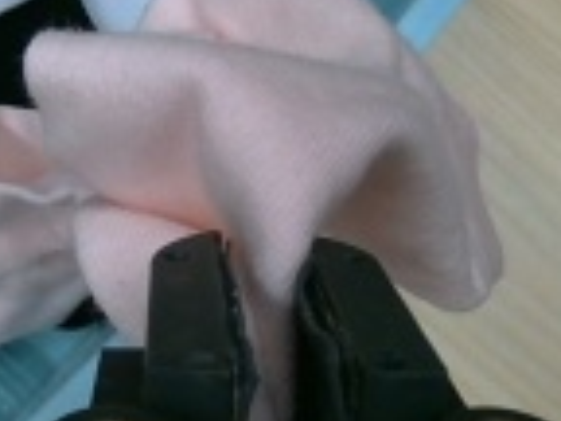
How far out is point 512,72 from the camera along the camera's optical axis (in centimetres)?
33.4

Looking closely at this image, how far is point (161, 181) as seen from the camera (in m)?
0.138

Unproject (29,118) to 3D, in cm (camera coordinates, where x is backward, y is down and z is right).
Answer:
(-26.5, -2.9, -8.0)

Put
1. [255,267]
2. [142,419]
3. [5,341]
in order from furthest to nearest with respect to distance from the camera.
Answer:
[5,341] → [255,267] → [142,419]

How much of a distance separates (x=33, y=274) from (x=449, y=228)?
0.475 feet

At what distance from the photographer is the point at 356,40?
14.3 centimetres

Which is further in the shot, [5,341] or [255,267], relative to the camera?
[5,341]

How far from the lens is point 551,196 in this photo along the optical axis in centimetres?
33.1

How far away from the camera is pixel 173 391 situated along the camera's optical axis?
2.98 inches

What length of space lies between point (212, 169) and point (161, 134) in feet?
0.047

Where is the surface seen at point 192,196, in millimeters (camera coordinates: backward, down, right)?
(-136, -2, -14)

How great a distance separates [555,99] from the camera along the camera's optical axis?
1.102 feet

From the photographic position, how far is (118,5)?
0.998 feet

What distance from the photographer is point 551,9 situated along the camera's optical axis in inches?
13.38

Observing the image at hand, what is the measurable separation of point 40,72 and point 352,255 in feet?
0.216

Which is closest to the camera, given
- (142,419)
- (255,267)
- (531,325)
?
(142,419)

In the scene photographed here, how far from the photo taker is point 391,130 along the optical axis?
0.382 feet

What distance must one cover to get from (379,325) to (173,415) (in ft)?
0.075

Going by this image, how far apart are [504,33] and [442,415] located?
0.921 feet

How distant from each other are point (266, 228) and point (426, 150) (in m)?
0.038

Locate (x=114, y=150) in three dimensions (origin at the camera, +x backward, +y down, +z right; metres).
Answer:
(-0.138, -0.010, -0.028)

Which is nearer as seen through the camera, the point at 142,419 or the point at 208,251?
the point at 142,419
